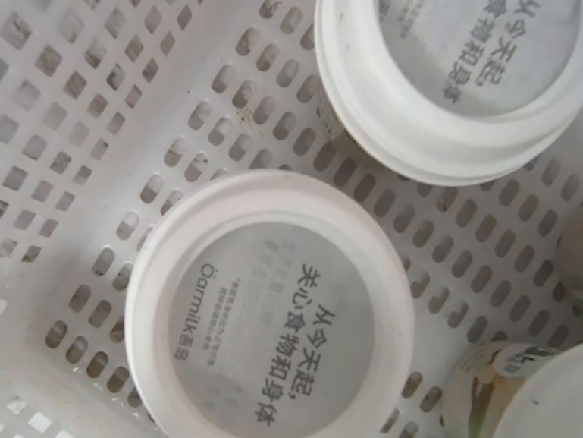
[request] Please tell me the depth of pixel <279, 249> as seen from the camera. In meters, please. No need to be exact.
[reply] ~0.12 m
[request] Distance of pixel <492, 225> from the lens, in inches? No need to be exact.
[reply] ~8 in
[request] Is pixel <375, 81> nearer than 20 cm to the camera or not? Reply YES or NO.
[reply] YES
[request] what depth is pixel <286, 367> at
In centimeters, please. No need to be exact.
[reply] ~12 cm
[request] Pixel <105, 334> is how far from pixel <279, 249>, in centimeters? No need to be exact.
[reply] ~10 cm
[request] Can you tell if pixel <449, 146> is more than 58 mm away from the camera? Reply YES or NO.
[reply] YES
